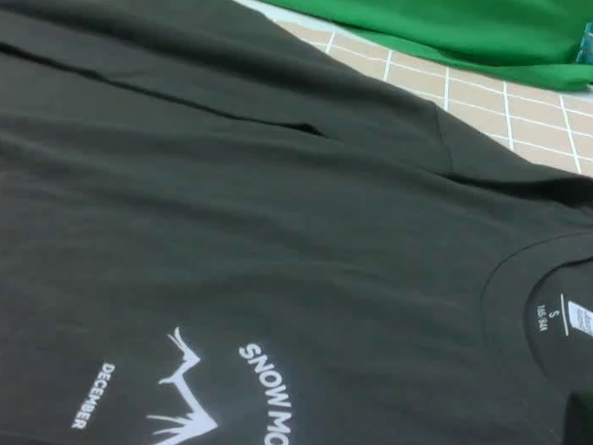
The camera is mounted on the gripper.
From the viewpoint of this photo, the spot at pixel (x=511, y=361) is 33.0 cm away.
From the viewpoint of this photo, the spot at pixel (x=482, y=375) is 32.0 cm away.
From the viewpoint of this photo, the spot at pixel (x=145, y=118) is 44.3 cm away.
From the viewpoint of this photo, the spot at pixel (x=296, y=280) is 35.3 cm away.
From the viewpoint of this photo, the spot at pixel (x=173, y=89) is 47.3 cm away.
